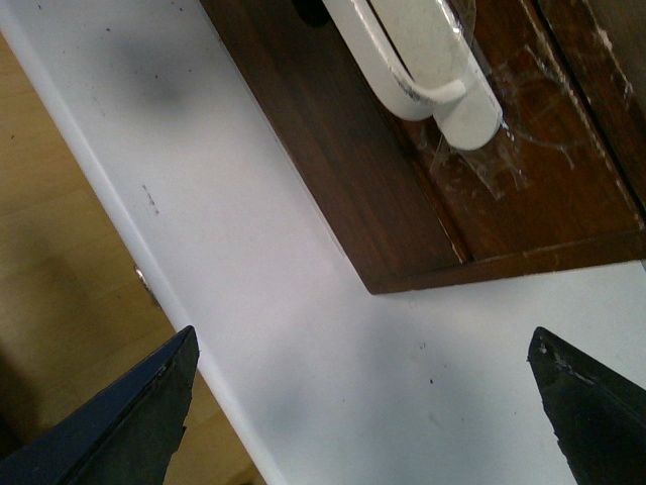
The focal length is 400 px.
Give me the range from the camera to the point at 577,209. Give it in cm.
15.0 centimetres.

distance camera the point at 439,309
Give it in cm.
33.5 centimetres.

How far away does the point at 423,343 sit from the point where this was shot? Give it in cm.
32.3 centimetres.

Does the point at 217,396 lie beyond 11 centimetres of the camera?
Yes.

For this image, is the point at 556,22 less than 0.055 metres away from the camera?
No.

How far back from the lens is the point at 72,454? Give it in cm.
6.1 centimetres.

